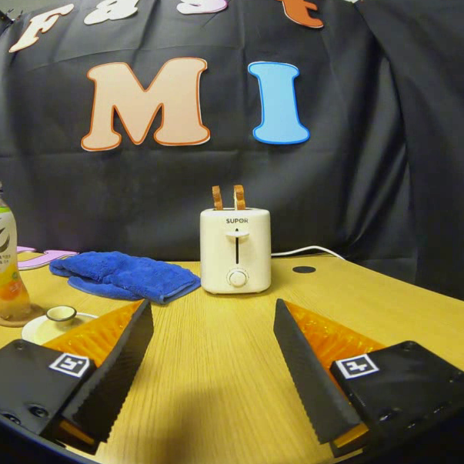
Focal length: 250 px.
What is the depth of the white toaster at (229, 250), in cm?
46.4
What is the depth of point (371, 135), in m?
0.65
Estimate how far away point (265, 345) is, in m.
0.26
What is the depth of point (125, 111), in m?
0.68
